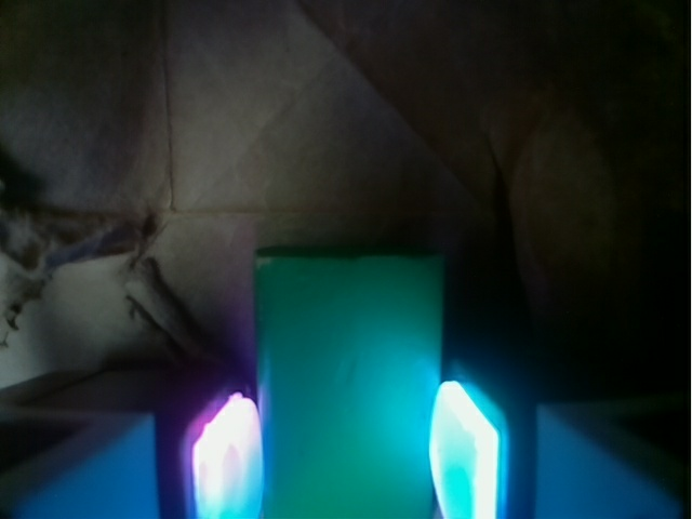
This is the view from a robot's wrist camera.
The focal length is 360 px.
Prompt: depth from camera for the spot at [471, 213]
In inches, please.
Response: 3 inches

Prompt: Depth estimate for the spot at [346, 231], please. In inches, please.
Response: 3 inches

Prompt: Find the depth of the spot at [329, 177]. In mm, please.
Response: 65 millimetres

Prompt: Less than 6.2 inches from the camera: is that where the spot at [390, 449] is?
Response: yes

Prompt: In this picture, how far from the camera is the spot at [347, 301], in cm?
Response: 6 centimetres

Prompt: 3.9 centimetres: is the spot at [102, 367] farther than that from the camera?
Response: yes

